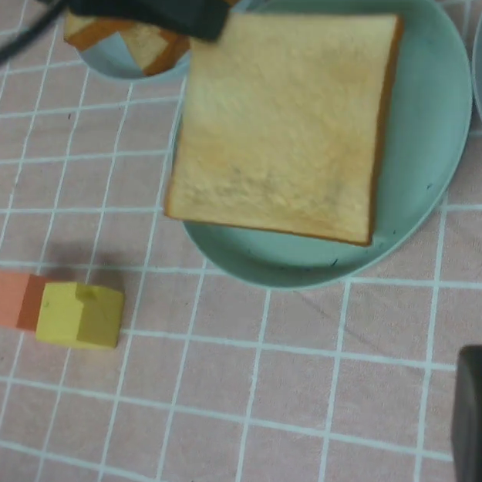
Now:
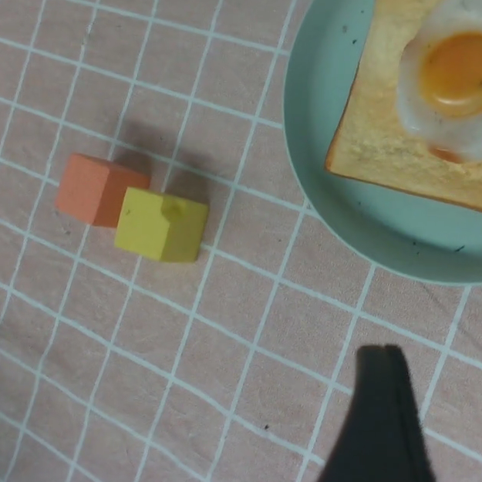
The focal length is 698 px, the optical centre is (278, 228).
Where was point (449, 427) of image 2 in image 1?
[354, 425]
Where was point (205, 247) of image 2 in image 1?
[124, 331]
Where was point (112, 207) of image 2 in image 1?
[33, 307]
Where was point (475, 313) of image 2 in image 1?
[356, 313]
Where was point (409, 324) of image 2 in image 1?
[305, 341]
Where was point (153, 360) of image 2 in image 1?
[83, 453]
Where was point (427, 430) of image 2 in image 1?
[335, 435]
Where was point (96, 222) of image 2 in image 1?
[19, 324]
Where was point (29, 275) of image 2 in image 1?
out of view
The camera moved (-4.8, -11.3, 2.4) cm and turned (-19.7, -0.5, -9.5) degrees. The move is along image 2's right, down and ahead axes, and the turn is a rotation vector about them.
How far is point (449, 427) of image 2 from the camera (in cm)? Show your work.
In image 1: (354, 425)
Lens distortion: small
With the camera's turn undone = (354, 425) rotated by (19.7, 0.5, 9.5) degrees = (344, 191)
Disparity in y = 191 - 427 = -236 px
Pixels from centre = 191 - 228 = -37 px
Depth = (focal length * move down - pixels from centre * move ahead) / disparity = (698 * (-11.3) - (-37) * 2.4) / (-236) = (-7887.4 - (-88.8)) / (-236) = -7798.6 / (-236) = 33.0 cm
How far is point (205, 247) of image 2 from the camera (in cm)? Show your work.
In image 1: (124, 331)
Lens distortion: small
With the camera's turn undone = (124, 331) rotated by (19.7, 0.5, 9.5) degrees = (133, 63)
Disparity in y = 63 - 247 = -184 px
Pixels from centre = 63 - 228 = -165 px
Depth = (focal length * move down - pixels from centre * move ahead) / disparity = (698 * (-11.3) - (-165) * 2.4) / (-184) = (-7887.4 - (-396)) / (-184) = -7491.4 / (-184) = 40.7 cm
